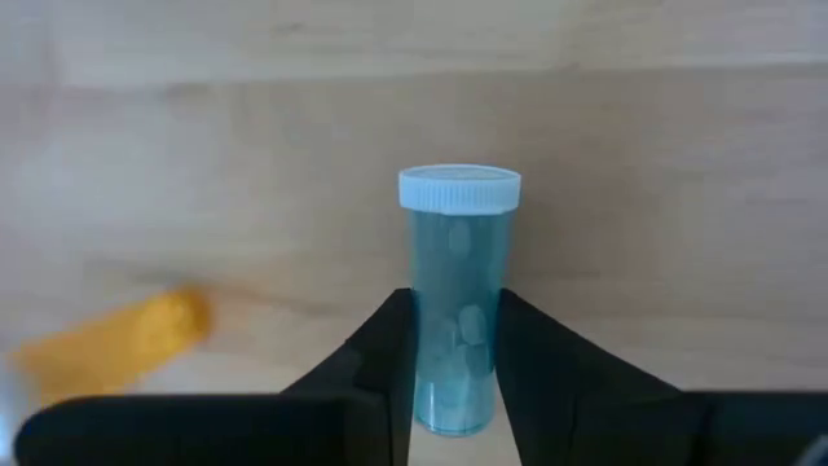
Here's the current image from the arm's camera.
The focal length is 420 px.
Estimate the actual length of the orange bottle at pixel <111, 343>. Report lengths in m. Answer: 0.055 meters
How long would a straight line from the orange bottle at pixel <111, 343> to the blue bottle at pixel <452, 311> be (m)? Answer: 0.099 meters
What width must the gripper clear to close on the orange bottle at pixel <111, 343> (m)? Answer: 0.022 meters
what depth is the orange bottle at pixel <111, 343> at
Report lengths in m. Answer: 0.118 meters
